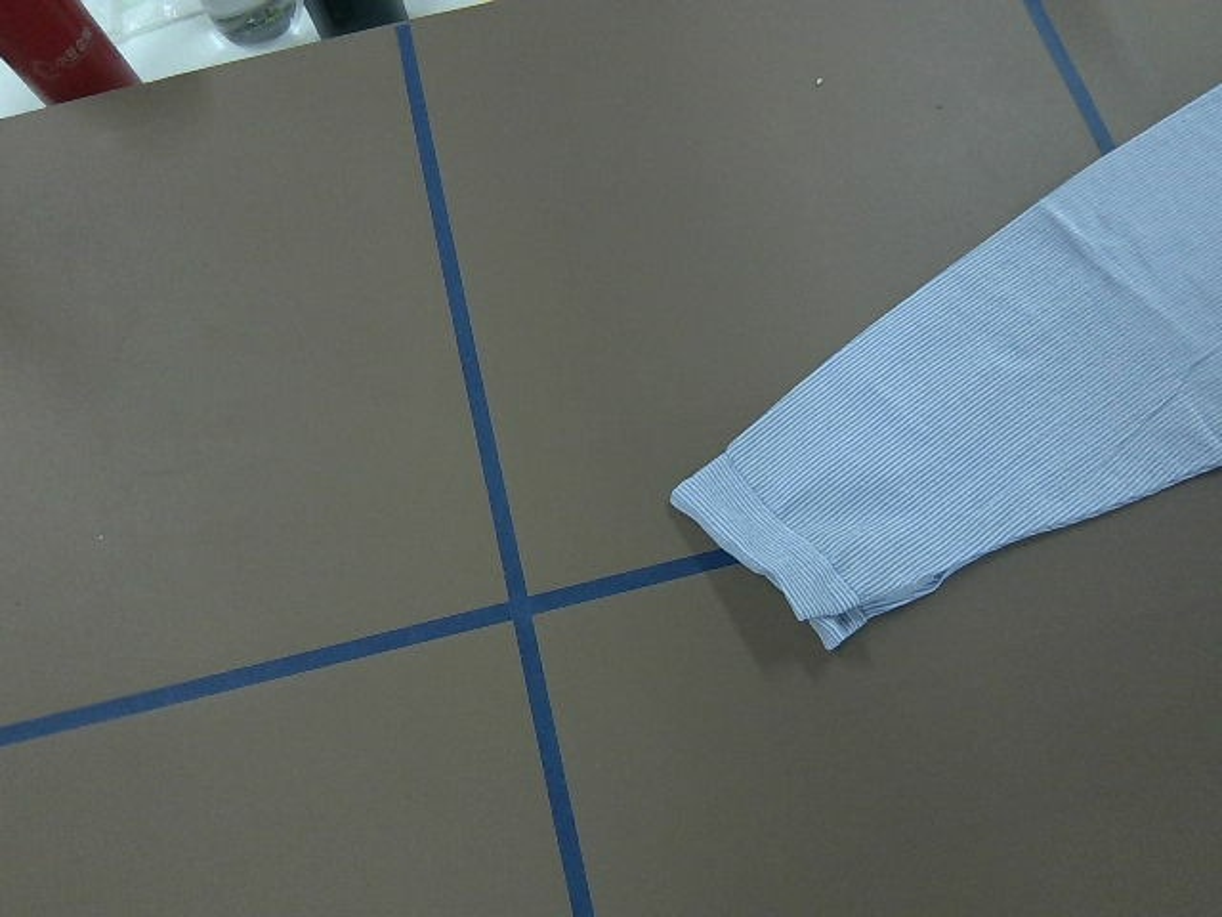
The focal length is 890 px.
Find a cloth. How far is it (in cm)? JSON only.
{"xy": [1037, 390], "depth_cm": 48.8}
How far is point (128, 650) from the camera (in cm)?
46.7
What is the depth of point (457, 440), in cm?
49.4
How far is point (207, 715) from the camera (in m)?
0.46
